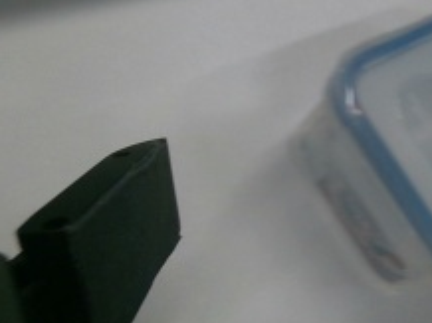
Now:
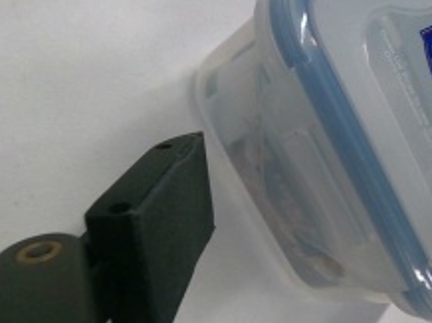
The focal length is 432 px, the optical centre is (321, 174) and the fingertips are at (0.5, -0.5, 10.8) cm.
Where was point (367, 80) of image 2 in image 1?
[399, 129]
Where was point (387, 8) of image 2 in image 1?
[415, 76]
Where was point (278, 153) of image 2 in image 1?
[347, 183]
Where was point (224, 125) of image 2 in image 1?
[314, 169]
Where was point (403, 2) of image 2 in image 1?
[429, 69]
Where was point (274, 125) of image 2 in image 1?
[341, 165]
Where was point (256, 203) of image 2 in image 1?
[340, 220]
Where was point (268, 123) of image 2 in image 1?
[338, 164]
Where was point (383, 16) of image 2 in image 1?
[412, 83]
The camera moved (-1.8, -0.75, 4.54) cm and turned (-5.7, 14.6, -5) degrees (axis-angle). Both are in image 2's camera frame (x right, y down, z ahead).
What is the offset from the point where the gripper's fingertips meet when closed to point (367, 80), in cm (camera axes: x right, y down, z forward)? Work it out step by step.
Match in image 1: (399, 129)
Lens distortion: small
With the camera's turn undone = (399, 129) rotated by (5.7, -14.6, 5) degrees = (294, 88)
Disparity in x = 294 - 367 = -73 px
Pixels from centre = 294 - 321 = -27 px
Depth = (focal length * move right - pixels from centre * move ahead) / disparity = (432 * (-1.8) - (-27) * 4.54) / (-73) = (-777.6 - (-122.58)) / (-73) = -655.02 / (-73) = 9.0 cm
Right of the camera = (x - centre x) * depth / focal length = (367 - 321) * 9.0 / 432 = 1.0 cm
Down from the camera = (y - centre y) * depth / focal length = (80 - 174) * 9.0 / 432 = -2.0 cm
From the fingertips = (right, down, depth) - fingertips = (1.0, -2.0, 9.0) - (0.5, -0.5, 10.8) = (0.5, -1.5, -1.8) cm
Between the fingers? no
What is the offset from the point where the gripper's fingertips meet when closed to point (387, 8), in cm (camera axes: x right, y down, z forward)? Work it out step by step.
Match in image 1: (415, 76)
Lens distortion: small
With the camera's turn undone = (415, 76) rotated by (5.7, -14.6, 5) degrees = (315, 36)
Disparity in x = 315 - 387 = -72 px
Pixels from centre = 315 - 321 = -6 px
Depth = (focal length * move right - pixels from centre * move ahead) / disparity = (432 * (-1.8) - (-6) * 4.54) / (-72) = (-777.6 - (-27.24)) / (-72) = -750.36 / (-72) = 10.4 cm
Right of the camera = (x - centre x) * depth / focal length = (387 - 321) * 10.4 / 432 = 1.6 cm
Down from the camera = (y - centre y) * depth / focal length = (8 - 174) * 10.4 / 432 = -4.0 cm
From the fingertips = (right, down, depth) - fingertips = (1.6, -4.0, 10.4) - (0.5, -0.5, 10.8) = (1.1, -3.5, -0.4) cm
Between the fingers? no
